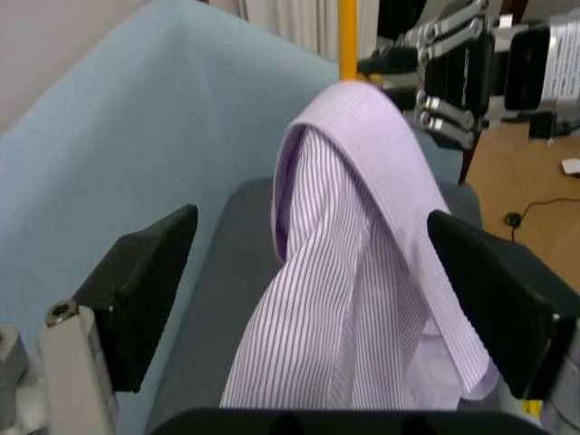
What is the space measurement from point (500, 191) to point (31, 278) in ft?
4.787

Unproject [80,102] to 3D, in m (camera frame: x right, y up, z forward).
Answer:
(-0.320, 0.137, 0.449)

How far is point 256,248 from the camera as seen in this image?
71.3cm

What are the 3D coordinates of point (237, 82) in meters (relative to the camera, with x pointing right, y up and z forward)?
(-0.111, 0.235, 0.663)

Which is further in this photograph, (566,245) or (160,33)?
(566,245)

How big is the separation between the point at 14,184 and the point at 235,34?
44.0cm

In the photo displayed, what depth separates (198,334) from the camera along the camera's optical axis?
631 mm

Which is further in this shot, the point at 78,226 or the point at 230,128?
the point at 230,128

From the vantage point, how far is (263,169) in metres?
0.796

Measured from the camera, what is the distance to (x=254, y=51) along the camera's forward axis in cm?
63.4

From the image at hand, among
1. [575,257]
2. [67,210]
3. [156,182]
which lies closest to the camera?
[67,210]

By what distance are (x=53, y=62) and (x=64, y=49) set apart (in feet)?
0.092

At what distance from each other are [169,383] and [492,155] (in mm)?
1427

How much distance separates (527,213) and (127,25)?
1385 mm

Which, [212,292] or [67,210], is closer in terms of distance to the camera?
[67,210]

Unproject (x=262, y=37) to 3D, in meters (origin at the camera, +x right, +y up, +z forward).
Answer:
(-0.054, 0.299, 0.636)

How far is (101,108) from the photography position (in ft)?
1.527

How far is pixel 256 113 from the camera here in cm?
70.2

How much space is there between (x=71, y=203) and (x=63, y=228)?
2.9 cm

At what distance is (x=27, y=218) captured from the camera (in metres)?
0.367

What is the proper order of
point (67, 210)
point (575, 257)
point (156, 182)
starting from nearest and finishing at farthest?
point (67, 210) → point (156, 182) → point (575, 257)

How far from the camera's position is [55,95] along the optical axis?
43.8 cm

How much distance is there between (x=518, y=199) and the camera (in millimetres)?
1158
